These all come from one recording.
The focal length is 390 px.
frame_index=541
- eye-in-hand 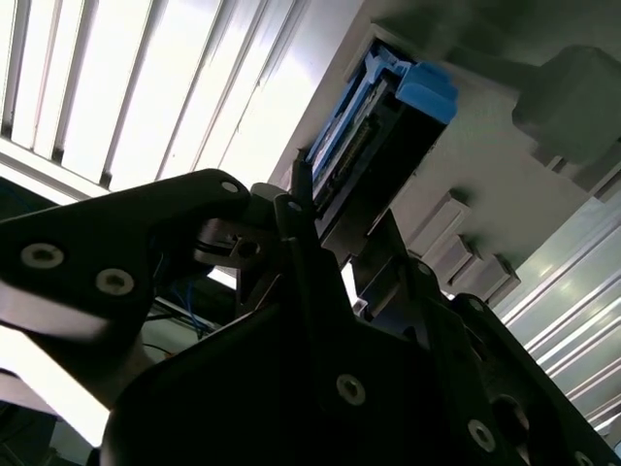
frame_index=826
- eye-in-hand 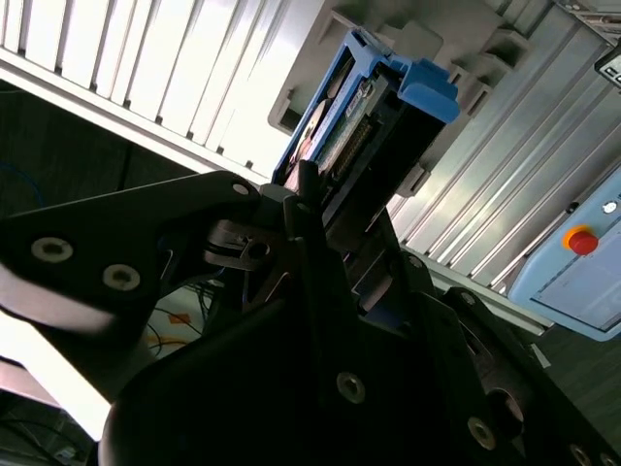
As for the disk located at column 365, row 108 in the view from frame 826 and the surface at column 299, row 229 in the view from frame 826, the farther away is the disk located at column 365, row 108 in the view from frame 826.
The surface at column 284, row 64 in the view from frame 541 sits 254 millimeters from the camera.
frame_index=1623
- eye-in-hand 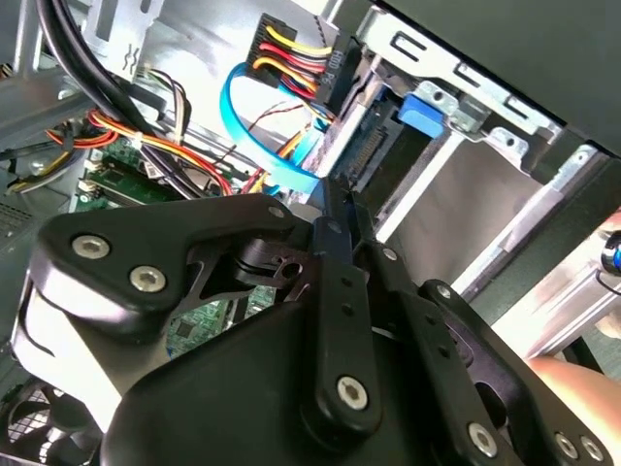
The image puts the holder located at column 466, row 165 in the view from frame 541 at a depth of 268 millimeters.
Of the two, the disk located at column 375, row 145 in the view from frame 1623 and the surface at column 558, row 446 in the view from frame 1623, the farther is the disk located at column 375, row 145 in the view from frame 1623.
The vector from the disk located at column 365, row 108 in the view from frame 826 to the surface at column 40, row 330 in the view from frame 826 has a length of 117 millimeters.
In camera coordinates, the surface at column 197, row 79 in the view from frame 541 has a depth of 264 millimeters.
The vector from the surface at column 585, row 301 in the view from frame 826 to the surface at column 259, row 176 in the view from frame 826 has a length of 498 millimeters.
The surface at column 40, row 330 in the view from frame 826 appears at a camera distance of 67 millimeters.
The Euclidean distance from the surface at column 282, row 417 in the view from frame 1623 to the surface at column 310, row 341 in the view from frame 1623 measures 16 millimeters.
